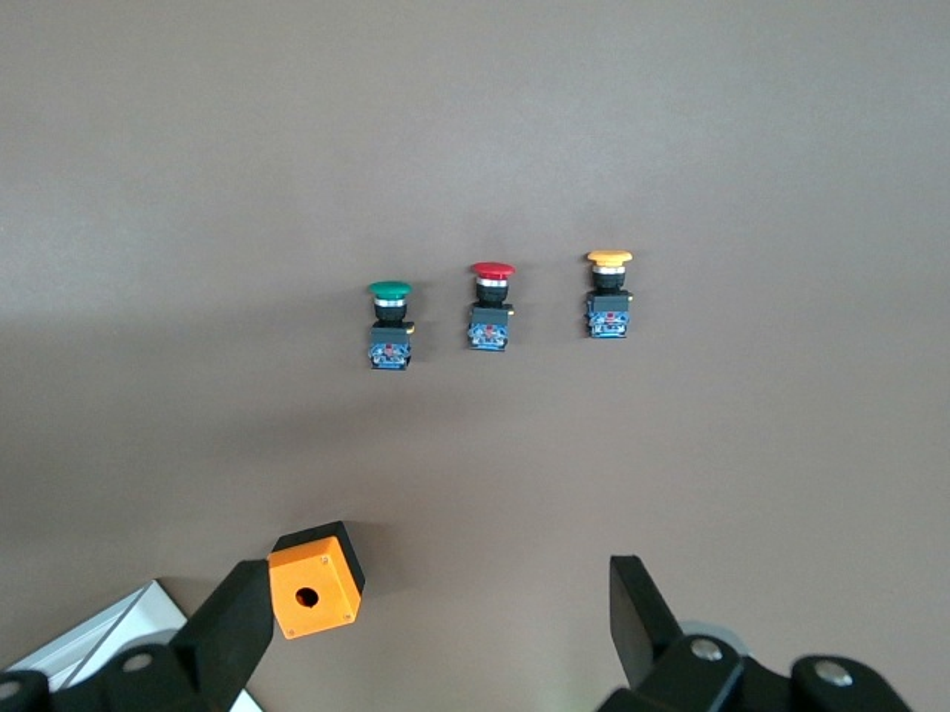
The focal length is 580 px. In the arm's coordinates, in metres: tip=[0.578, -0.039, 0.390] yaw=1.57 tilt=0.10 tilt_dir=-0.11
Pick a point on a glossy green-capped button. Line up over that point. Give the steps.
Glossy green-capped button: at (383, 289)
Where the gripper would land: (467, 333)
Offset right in the image ≈ -0.074 m
Offset up in the image ≈ 0.044 m
Image right, in the arm's axes = (cos(yaw), sin(yaw)) = (cos(1.57), sin(1.57)) = (0.001, 1.000)
Image up, in the arm's axes = (-sin(yaw), cos(yaw)) = (-1.000, 0.001)
Move = offset right × image right + offset up × image up = -0.074 × (0.001, 1.000) + 0.044 × (-1.000, 0.001) = (-0.044, -0.074) m
Target = tip + move = (0.578, -0.039) + (-0.044, -0.074) = (0.534, -0.113) m
Length of the move = √((-0.044)² + (-0.074)²) = 0.086 m
Lined up to begin with (within 0.02 m)? 0.086 ≥ 0.02, so no
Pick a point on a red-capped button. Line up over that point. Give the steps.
Red-capped button: at (490, 270)
Where the gripper would land: (467, 333)
Offset right in the image ≈ 0.021 m
Offset up in the image ≈ 0.060 m
Image right, in the arm's axes = (cos(yaw), sin(yaw)) = (cos(1.57), sin(1.57)) = (0.001, 1.000)
Image up, in the arm's axes = (-sin(yaw), cos(yaw)) = (-1.000, 0.001)
Move = offset right × image right + offset up × image up = 0.021 × (0.001, 1.000) + 0.060 × (-1.000, 0.001) = (-0.060, 0.021) m
Target = tip + move = (0.578, -0.039) + (-0.060, 0.021) = (0.518, -0.018) m
Length of the move = √((-0.060)² + 0.021²) = 0.064 m
Lined up to begin with (within 0.02 m)? 0.064 ≥ 0.02, so no
